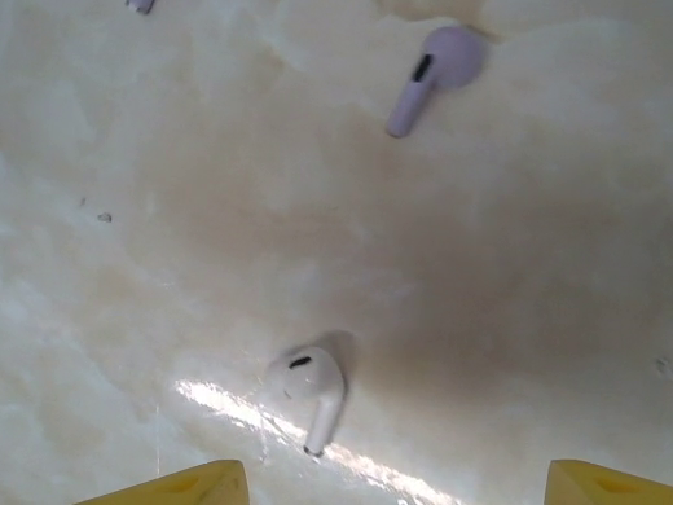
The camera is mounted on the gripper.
**Question:** Reading the image from its top edge downward, does the white stemmed earbud at <308, 374> come after the purple earbud at <452, 60>?
[a] yes
[b] no
**Answer:** [a]

**Question:** If the white stemmed earbud at <308, 374> were pushed straight toward the purple earbud at <452, 60>, which way would it move from the camera's view, left or right?
[a] right
[b] left
**Answer:** [a]

**Question:** With x counting up from the image's left edge, would assigning the purple earbud at <452, 60>'s x to the white stemmed earbud at <308, 374> by mistake give an x that is too small or too large?
[a] too small
[b] too large
**Answer:** [b]

